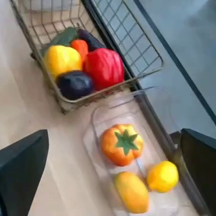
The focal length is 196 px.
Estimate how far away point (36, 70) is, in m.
0.42
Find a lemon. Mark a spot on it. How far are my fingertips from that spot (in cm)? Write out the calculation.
Where the fingertips would meet: pixel (113, 142), depth ≈ 10.9 cm
Lemon: pixel (162, 177), depth ≈ 36.4 cm
Forward = object depth - fingertip depth = 36.4 - 10.9 = 25.5 cm
Right of the fingertips ≈ 11.8 cm
Down from the fingertips ≈ 11.0 cm
Total distance = √(forward² + right² + down²) = √(25.5² + 11.8² + 11.0²) = 30.2 cm
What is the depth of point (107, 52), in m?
0.38
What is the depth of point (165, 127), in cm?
44.6
